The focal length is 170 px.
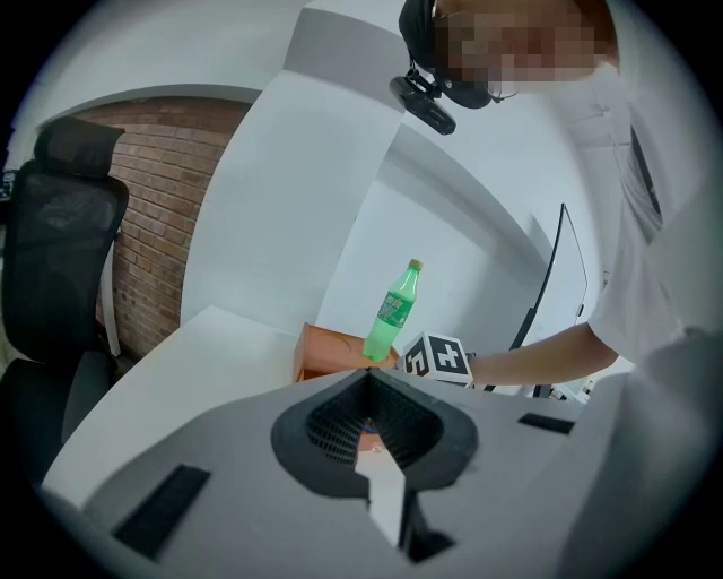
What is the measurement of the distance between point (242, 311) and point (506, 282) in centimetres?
131.4

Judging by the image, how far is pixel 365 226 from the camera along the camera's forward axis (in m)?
0.615

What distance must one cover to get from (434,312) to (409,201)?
20.51 inches

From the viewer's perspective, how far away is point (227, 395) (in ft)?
0.644

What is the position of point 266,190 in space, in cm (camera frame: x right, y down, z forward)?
(-24.2, -24.1, 35.4)

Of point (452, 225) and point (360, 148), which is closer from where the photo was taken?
point (360, 148)

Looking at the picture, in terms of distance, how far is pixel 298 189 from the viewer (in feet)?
1.219

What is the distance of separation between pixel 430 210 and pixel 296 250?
56.4cm

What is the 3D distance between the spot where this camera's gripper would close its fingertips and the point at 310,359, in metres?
0.211

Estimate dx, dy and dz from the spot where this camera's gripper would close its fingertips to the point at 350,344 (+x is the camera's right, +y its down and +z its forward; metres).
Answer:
(-0.039, 0.081, 0.282)

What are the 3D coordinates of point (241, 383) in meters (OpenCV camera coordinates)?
(-0.207, 0.163, 0.229)

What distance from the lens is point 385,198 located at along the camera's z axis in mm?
602

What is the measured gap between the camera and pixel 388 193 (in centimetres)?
60.0

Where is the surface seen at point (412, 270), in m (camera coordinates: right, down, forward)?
(0.103, -0.036, 0.346)

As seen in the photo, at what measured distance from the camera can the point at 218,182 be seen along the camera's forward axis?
0.318 m

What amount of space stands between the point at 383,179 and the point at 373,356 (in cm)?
60.9

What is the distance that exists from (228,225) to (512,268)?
137.2cm

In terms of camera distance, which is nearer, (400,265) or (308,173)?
(308,173)

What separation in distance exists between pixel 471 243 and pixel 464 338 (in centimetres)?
54.9

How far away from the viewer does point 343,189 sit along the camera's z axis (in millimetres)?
394

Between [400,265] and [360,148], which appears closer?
[360,148]

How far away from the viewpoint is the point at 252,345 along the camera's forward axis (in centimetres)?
33.1

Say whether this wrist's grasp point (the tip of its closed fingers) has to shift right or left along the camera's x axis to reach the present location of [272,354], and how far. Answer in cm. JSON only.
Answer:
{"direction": "left", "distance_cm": 21.0}

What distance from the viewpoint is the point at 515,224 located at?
0.616 meters

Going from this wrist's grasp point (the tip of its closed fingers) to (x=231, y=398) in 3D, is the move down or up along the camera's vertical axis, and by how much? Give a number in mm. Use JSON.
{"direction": "down", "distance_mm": 117}
